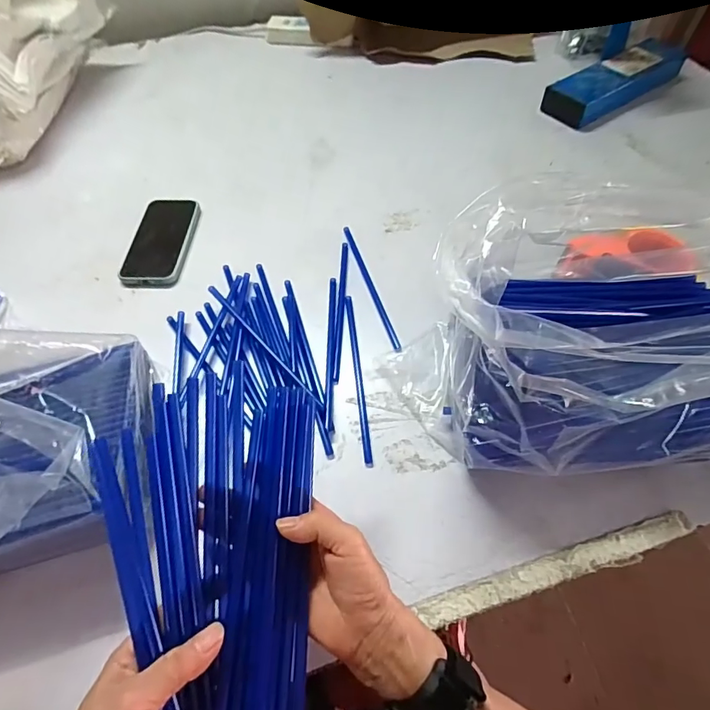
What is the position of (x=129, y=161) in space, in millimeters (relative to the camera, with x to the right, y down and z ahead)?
(-372, -319, 756)

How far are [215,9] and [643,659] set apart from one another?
191.3cm

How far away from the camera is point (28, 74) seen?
2.403 ft

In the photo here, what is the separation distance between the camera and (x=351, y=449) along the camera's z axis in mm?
476

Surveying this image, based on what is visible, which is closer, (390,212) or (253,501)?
(253,501)

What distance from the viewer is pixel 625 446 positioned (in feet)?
1.189

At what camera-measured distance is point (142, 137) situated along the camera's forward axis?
78.0 centimetres

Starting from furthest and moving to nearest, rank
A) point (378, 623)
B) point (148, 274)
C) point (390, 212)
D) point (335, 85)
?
point (335, 85) > point (390, 212) > point (148, 274) > point (378, 623)

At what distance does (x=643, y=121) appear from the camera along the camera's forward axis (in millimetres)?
800

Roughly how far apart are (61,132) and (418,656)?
94.3cm

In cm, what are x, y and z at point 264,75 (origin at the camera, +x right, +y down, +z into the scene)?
(-17.9, -55.1, 90.4)

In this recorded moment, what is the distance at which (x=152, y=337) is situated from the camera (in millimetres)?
552

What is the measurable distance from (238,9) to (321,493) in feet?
3.946

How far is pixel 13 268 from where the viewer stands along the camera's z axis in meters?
0.632

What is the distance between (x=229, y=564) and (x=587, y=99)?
0.867 metres

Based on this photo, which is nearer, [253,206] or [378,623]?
[378,623]

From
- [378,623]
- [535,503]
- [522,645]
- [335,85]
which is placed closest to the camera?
[378,623]

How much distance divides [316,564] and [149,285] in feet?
1.449

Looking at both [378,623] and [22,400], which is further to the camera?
[22,400]

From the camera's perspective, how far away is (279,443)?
34.5cm

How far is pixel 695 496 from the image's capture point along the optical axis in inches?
17.59

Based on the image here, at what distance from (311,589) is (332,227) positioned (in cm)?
48.4

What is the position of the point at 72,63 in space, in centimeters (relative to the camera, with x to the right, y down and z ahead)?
(-52.6, -54.3, 85.3)
